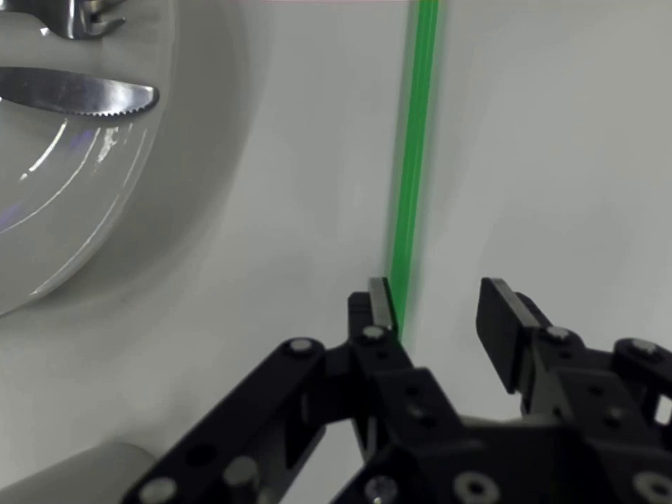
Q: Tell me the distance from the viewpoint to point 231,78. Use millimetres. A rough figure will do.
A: 208 mm
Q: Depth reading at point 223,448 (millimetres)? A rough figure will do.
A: 86 mm
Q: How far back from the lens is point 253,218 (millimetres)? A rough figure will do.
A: 211 mm
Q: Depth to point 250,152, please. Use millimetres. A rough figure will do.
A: 209 mm
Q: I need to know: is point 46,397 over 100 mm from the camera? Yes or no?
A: Yes
